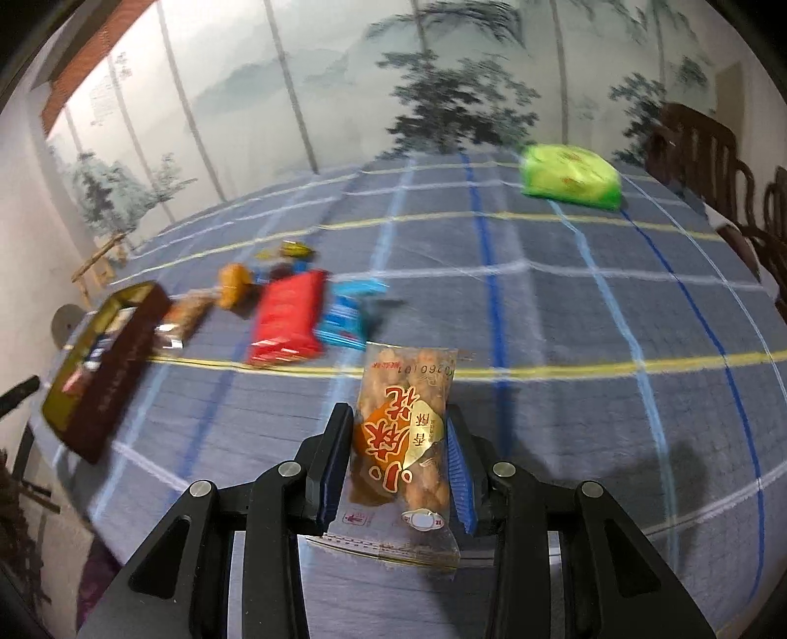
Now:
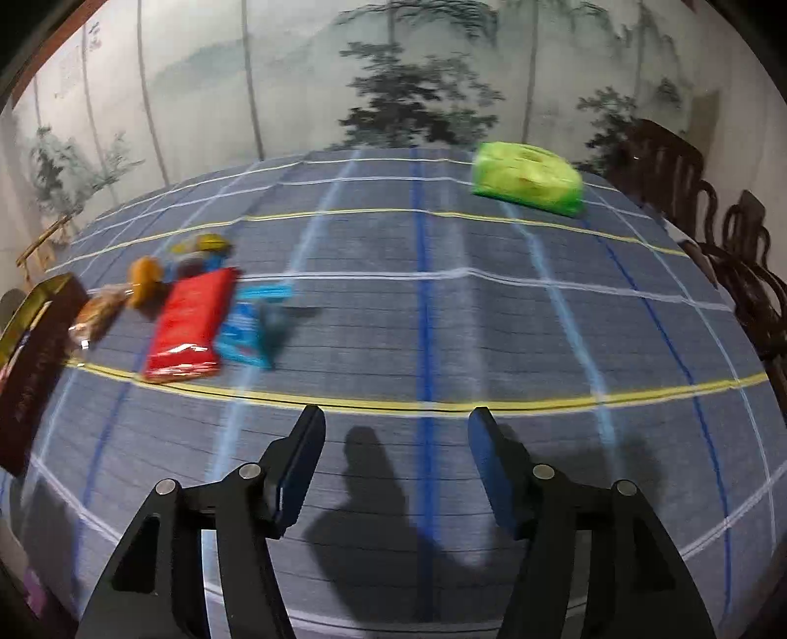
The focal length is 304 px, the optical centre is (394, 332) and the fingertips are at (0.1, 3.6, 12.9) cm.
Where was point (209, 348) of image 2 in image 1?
[311, 336]
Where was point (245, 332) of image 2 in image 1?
[347, 320]
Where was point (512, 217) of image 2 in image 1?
[560, 214]
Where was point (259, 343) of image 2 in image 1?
[360, 329]
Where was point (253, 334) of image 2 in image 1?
[354, 322]
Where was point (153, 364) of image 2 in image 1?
[256, 352]
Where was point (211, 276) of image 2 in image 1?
[303, 277]
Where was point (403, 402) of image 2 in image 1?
[480, 369]
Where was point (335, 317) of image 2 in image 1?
[419, 306]
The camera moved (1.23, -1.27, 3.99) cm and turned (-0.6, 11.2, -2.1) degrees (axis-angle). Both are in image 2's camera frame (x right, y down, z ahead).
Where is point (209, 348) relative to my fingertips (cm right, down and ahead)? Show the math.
In image 1: (311, 336)
Lens distortion: too large to triangulate
Estimated depth ≈ 16.4 cm
Right of the camera ≈ -11.5 cm
Down from the camera ≈ 1.0 cm
From the fingertips = (right, down, depth) - fingertips = (-11.5, 1.0, 16.4) - (0.1, 3.6, 12.9) = (-11.6, -2.6, 3.5) cm
Between the fingers? no
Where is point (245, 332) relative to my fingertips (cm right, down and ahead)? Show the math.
In image 1: (347, 320)
Lens distortion: too large to triangulate
Estimated depth ≈ 15.8 cm
Right of the camera ≈ -8.5 cm
Down from the camera ≈ 0.0 cm
From the fingertips = (right, down, depth) - fingertips = (-8.5, 0.0, 15.8) - (0.1, 3.6, 12.9) = (-8.6, -3.6, 2.9) cm
Between the fingers? no
